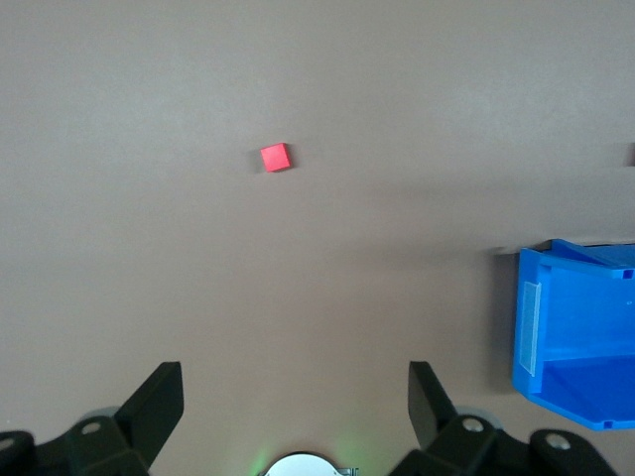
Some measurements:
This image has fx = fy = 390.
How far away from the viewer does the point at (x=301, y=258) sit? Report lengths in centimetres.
around 62.8 centimeters

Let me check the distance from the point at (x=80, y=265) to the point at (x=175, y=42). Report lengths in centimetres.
around 38.5 centimeters

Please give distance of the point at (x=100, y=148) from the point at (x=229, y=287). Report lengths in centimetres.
around 29.3 centimeters

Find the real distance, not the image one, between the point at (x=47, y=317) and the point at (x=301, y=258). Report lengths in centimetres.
around 44.9 centimeters

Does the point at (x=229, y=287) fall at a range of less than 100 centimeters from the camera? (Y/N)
Y

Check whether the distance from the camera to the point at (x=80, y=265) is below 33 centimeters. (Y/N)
N

